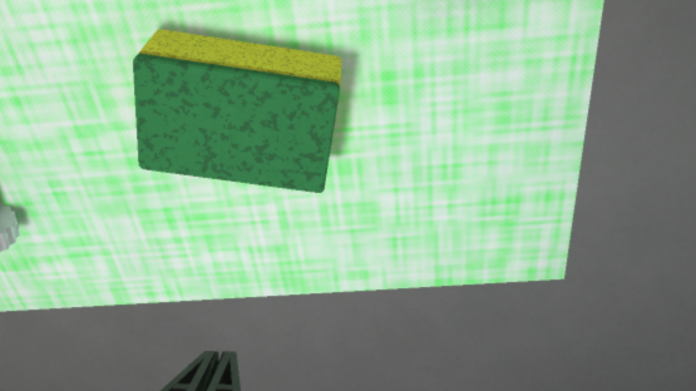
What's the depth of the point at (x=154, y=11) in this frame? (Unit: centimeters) 29.4
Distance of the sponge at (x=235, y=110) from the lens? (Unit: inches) 11.1
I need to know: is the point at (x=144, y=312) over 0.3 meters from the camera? Yes.
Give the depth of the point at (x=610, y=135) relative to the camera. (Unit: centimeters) 32.9
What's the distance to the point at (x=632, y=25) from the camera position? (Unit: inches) 11.5
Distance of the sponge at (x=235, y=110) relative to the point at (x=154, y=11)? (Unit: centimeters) 6.7
